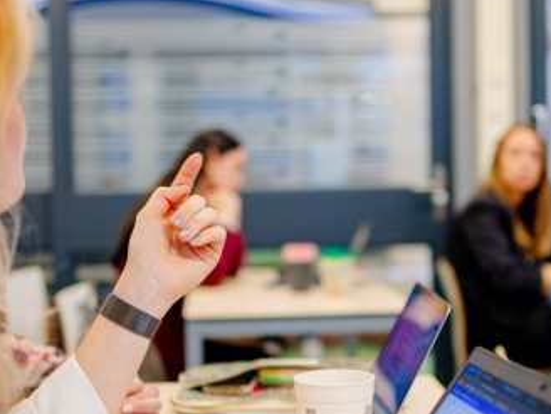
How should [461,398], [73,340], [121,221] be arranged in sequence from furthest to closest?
[121,221], [73,340], [461,398]

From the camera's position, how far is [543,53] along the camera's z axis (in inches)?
198

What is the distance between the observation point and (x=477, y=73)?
5072 millimetres

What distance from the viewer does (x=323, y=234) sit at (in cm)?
518

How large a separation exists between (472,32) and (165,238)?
161 inches

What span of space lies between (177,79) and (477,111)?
151 centimetres

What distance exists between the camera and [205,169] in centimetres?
427

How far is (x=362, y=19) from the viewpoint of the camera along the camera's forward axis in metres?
5.30

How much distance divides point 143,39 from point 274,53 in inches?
25.9

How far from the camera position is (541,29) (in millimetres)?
5015

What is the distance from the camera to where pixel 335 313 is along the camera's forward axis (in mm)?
3396

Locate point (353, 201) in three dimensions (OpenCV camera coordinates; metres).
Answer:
(0.39, -0.03, 5.20)

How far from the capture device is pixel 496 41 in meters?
5.02

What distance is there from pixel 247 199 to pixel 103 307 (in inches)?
155

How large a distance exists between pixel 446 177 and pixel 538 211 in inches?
37.2

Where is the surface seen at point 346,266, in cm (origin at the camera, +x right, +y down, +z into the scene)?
(26, 22, 380)

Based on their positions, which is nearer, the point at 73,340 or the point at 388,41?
the point at 73,340

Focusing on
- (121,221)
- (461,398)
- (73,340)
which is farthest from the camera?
(121,221)

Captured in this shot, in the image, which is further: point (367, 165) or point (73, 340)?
point (367, 165)

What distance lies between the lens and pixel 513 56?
5024 mm

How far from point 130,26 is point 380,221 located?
158cm

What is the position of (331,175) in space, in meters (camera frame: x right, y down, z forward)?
(0.28, -0.16, 5.29)

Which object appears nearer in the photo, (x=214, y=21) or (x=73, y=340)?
(x=73, y=340)
